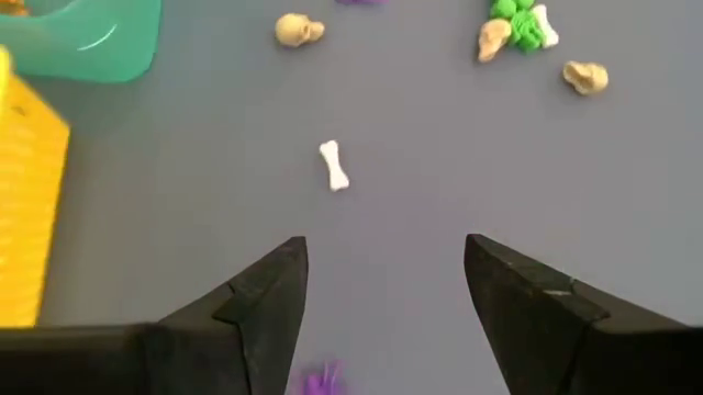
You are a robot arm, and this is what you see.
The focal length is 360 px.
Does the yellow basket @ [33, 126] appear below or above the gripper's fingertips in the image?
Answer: above
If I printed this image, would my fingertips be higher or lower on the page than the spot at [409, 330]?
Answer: higher
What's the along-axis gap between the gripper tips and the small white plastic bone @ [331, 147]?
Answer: 8.8 centimeters
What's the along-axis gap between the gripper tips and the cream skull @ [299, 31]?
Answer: 10.6 centimeters
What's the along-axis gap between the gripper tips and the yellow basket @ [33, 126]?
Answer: 4.7 centimeters
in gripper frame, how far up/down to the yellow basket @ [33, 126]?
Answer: up: 3.2 centimeters
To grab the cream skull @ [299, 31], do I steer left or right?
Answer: left
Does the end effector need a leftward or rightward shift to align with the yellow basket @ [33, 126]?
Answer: left
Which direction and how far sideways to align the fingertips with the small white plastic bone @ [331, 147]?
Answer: left: 2.0 centimeters
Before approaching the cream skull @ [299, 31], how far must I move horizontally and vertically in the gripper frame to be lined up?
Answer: left: 3.6 centimeters and up: 7.1 centimeters
